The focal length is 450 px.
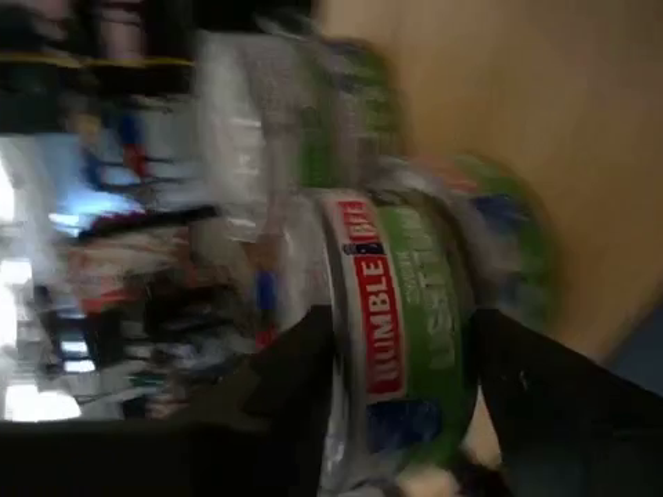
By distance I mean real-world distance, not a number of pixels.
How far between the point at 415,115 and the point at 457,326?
112 millimetres

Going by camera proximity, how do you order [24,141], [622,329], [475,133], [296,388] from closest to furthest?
[296,388]
[622,329]
[475,133]
[24,141]

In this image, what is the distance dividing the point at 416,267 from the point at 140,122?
120.90 inches

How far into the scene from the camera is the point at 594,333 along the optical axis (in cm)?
12.7

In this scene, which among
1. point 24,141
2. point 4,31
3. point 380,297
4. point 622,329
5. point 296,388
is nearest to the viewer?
point 296,388

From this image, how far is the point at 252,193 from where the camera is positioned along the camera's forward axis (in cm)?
18.5

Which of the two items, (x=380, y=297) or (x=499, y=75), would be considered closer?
(x=380, y=297)

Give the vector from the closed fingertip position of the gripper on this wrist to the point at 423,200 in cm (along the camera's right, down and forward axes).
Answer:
(0.6, -3.3, 1.6)

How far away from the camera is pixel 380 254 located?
0.097 metres

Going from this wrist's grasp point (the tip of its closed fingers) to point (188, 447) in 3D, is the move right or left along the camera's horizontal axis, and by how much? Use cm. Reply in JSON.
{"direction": "left", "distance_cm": 3.1}

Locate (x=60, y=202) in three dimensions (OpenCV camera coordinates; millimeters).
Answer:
(-1647, -282, 2857)

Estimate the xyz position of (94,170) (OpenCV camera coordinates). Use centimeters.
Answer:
(-145.0, -48.0, 287.2)

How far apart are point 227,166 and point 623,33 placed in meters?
0.155

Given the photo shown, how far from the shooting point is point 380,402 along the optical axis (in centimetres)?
9.2

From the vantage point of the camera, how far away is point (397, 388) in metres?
0.092

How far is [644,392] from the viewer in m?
0.062

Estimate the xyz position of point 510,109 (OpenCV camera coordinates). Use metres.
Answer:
(0.057, -0.044, 0.137)

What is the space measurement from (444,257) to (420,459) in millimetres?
47

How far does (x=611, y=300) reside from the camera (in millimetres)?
120

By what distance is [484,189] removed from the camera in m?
0.131

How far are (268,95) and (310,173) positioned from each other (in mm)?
31

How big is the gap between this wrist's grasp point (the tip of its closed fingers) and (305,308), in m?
0.031

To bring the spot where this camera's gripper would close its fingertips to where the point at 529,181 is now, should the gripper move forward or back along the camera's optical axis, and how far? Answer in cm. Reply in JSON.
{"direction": "forward", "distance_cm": 2.8}

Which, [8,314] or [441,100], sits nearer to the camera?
[441,100]

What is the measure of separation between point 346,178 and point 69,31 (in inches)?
108.23

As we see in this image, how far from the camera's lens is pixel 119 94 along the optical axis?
2701mm
